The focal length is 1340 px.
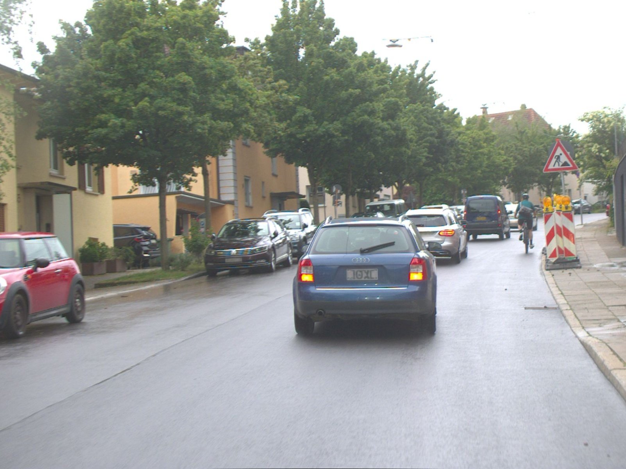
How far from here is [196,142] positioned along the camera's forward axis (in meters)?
35.4

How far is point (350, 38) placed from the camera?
59507 mm

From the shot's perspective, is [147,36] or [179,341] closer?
[179,341]

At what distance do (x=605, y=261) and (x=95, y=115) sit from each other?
14114mm

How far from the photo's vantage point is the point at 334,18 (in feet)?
190

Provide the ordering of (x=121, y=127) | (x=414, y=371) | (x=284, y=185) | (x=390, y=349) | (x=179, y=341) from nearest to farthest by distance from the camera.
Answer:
(x=414, y=371)
(x=390, y=349)
(x=179, y=341)
(x=121, y=127)
(x=284, y=185)

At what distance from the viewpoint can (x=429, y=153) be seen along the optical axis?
7132cm

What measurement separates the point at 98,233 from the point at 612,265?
19.8m

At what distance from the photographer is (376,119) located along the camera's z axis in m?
57.5

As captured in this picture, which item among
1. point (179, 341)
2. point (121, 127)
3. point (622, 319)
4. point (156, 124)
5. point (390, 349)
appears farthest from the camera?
point (156, 124)

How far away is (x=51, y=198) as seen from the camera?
39.5 meters

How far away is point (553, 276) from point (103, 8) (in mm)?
16646

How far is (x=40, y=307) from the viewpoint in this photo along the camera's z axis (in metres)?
18.0

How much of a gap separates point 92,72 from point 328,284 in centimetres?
2131

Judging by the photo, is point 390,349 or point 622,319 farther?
point 622,319

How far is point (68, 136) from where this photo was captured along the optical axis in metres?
38.3

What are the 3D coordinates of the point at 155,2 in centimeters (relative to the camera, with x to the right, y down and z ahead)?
(-432, -633, 3681)

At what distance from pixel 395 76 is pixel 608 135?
10502mm

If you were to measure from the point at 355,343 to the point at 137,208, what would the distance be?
3730 centimetres

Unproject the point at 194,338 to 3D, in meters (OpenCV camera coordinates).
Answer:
(-1.41, 1.23, 16.04)

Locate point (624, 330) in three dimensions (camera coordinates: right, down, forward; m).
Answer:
(3.63, 1.10, 15.60)

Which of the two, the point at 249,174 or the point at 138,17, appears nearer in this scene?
the point at 138,17

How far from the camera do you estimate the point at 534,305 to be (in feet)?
64.1
